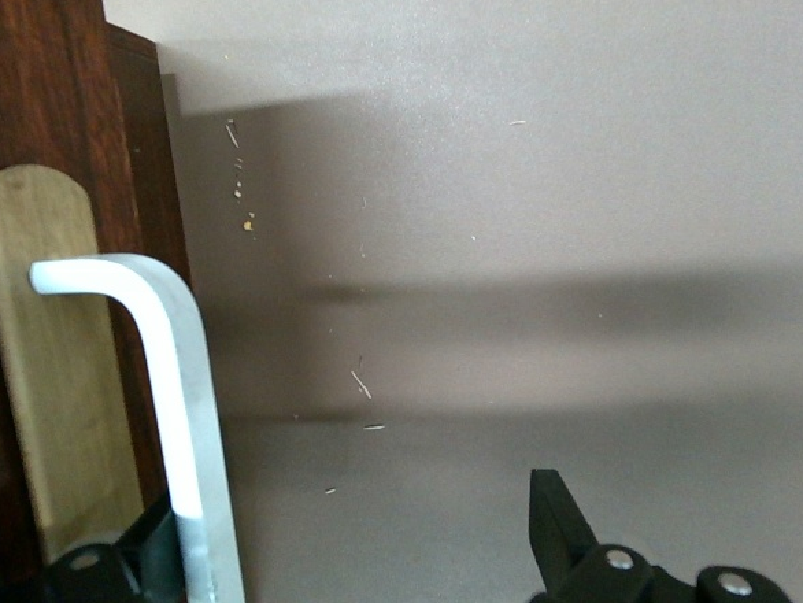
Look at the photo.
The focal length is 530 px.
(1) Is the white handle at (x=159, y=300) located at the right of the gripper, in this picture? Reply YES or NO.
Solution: NO
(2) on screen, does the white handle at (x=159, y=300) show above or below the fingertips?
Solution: above
